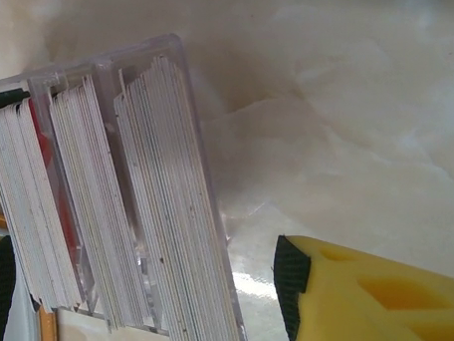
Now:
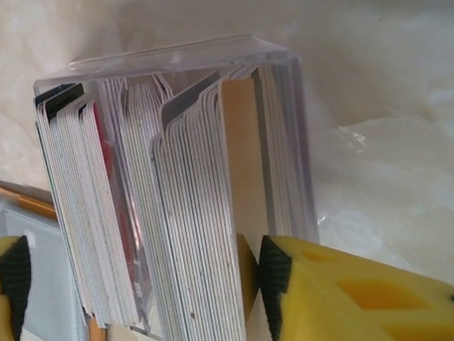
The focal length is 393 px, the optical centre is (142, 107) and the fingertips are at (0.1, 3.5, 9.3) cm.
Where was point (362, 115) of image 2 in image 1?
[249, 98]
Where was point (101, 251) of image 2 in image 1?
[43, 236]
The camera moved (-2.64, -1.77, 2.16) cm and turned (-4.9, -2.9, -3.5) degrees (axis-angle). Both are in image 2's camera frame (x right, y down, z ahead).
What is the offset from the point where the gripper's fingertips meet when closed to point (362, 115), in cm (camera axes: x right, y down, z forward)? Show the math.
In image 1: (249, 98)
Lens distortion: small
Without the rotation = (249, 98) rotated by (4.9, 2.9, 3.5) degrees = (273, 71)
Disparity in x = 273 - 362 = -89 px
Pixels from centre = 273 - 142 = 131 px
Depth = (focal length * move right - pixels from centre * move ahead) / disparity = (393 * (-2.64) - 131 * 2.16) / (-89) = (-1037.52 - 282.96) / (-89) = -1320.48 / (-89) = 14.8 cm
Right of the camera = (x - centre x) * depth / focal length = (362 - 142) * 14.8 / 393 = 8.3 cm
Down from the camera = (y - centre y) * depth / focal length = (115 - 107) * 14.8 / 393 = 0.3 cm
Offset = (right, down, depth) - fingertips = (8.3, 0.3, 14.8) - (0.1, 3.5, 9.3) = (8.2, -3.2, 5.5) cm
Would the fingertips close on that exact spot? no
